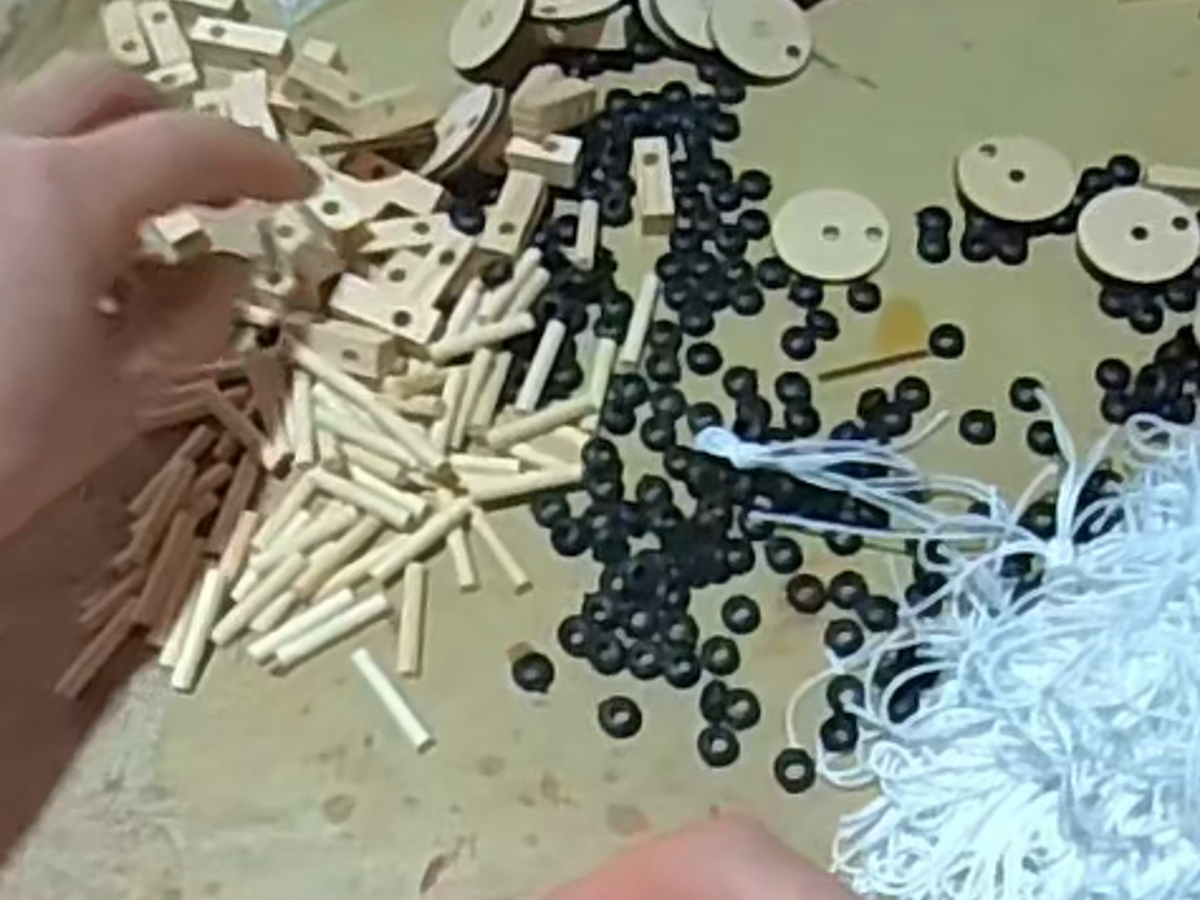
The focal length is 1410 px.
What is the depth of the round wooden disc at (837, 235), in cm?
41.9
